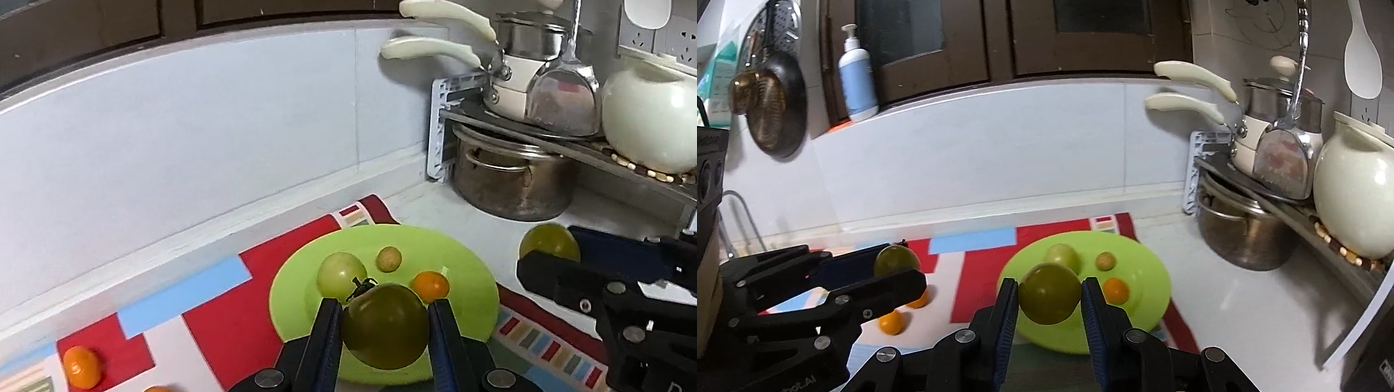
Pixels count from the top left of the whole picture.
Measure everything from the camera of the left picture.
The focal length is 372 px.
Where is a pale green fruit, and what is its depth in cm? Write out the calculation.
Position in the image: (340, 275)
Edges: (322, 295), (356, 256)
Apparent span = sqrt((356 - 322)^2 + (295 - 256)^2) = 52 px
True span: about 4.9 cm
Distance from the camera = focal length * true span / apparent span = 372 * 4.9 / 52 = 35.1 cm
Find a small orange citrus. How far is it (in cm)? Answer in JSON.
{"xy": [430, 285], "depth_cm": 34.3}
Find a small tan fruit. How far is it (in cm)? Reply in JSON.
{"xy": [388, 259], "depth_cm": 38.8}
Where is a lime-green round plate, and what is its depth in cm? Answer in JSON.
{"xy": [467, 270], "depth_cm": 38.3}
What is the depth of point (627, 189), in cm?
53.7
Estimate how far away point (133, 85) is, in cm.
26.7
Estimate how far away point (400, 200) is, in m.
0.543
